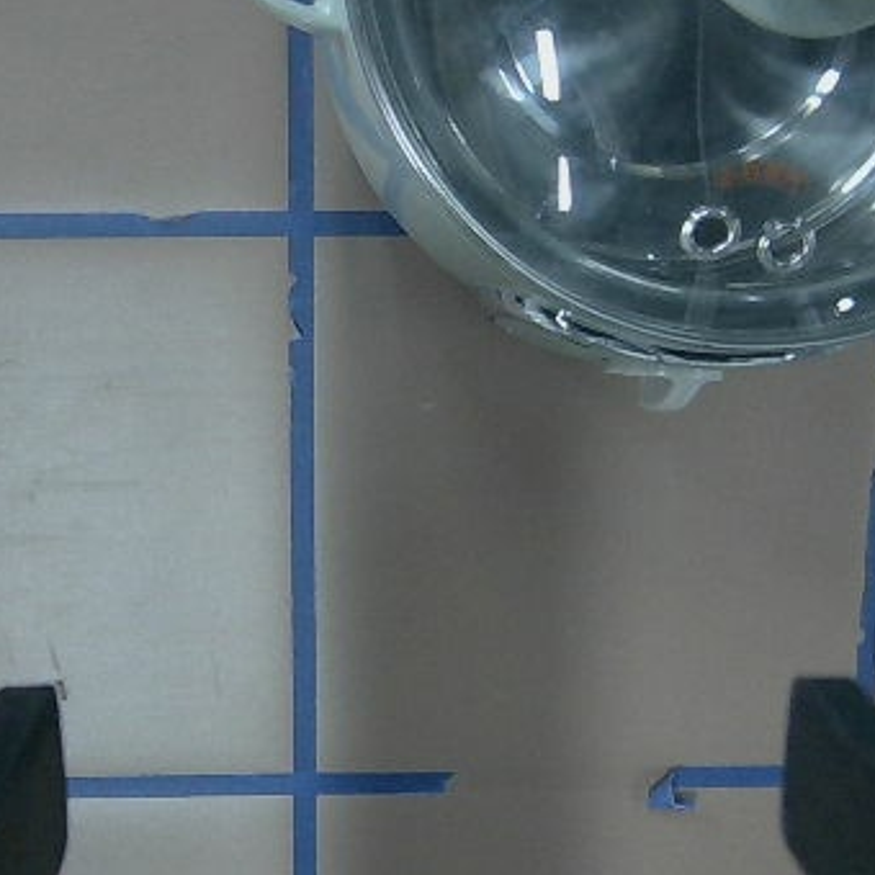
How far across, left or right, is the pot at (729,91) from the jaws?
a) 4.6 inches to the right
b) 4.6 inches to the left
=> a
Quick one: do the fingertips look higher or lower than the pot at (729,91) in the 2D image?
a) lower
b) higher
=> a
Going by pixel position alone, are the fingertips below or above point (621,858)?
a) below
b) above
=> b
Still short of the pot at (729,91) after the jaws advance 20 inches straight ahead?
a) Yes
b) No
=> b
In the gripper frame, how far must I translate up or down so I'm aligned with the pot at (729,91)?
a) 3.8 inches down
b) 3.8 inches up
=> b
